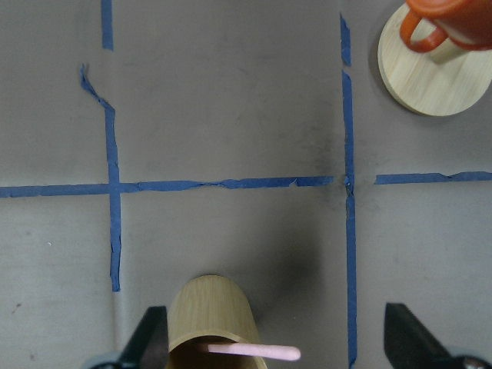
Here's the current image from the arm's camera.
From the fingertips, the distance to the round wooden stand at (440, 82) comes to 317 mm.
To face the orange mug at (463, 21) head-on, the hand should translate 129 mm to the right and 158 mm up.
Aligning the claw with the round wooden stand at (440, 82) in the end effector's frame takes 184 mm to the right and 143 mm up.
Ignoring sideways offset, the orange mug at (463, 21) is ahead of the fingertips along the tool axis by 84 mm.
